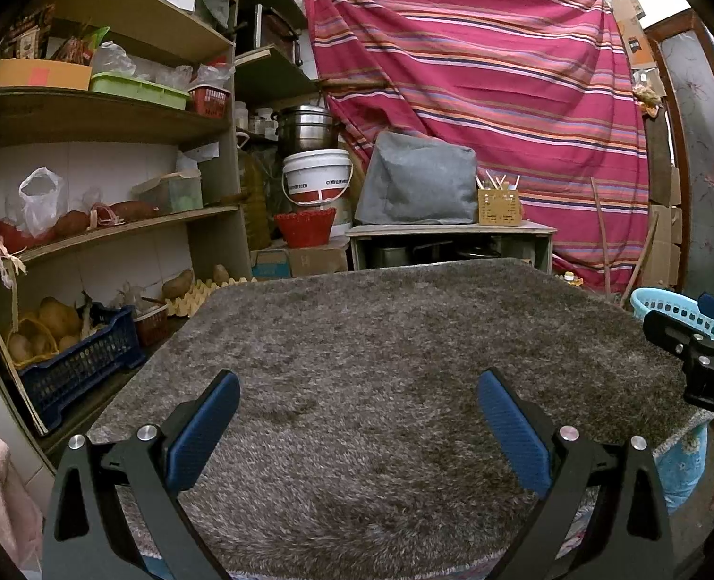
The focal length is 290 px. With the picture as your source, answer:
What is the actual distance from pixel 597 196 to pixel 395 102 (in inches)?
45.96

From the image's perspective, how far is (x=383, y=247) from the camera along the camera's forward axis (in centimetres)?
112.0

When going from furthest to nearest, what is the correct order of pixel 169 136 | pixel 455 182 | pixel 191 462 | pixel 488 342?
pixel 455 182, pixel 169 136, pixel 488 342, pixel 191 462

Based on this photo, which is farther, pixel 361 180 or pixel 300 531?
pixel 361 180

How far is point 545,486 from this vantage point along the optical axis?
5.0 centimetres

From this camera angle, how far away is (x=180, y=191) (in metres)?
0.688

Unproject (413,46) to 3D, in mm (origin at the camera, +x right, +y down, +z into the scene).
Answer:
(270, -1172, 1019)

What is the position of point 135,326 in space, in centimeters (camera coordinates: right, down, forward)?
(-51.9, 8.4, 53.5)

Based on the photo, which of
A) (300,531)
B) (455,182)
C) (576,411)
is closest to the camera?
(300,531)

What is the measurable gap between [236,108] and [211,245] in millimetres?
648

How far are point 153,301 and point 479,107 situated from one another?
149.8 cm

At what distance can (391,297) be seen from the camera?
1.658 feet

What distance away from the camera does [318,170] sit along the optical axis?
1109 millimetres

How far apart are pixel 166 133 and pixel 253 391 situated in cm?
87.0

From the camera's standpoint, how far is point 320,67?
1.169 meters

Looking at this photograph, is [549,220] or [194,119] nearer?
[194,119]

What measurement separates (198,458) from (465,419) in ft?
0.664

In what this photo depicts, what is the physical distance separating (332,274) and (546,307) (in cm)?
42.8

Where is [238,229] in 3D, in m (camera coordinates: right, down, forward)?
(-0.403, -0.206, 0.925)

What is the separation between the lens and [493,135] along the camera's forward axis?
3.667ft

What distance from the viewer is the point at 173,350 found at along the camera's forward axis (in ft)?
1.182

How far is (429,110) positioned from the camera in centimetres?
114.7

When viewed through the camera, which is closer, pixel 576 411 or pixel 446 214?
pixel 576 411
